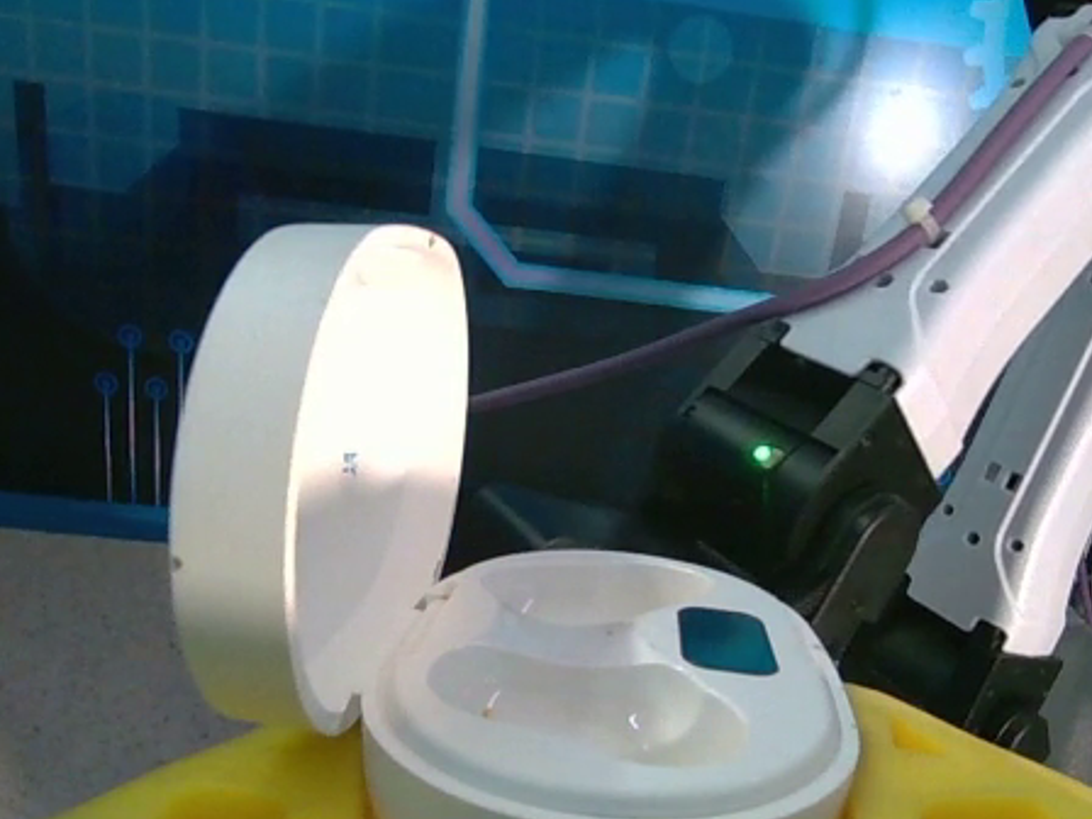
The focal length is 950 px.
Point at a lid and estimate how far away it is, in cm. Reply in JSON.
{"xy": [283, 608], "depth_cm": 6.7}
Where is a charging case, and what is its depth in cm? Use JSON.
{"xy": [613, 742], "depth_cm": 6.8}
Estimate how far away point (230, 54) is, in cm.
62.8
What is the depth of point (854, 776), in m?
0.07
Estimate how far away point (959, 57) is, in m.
0.65
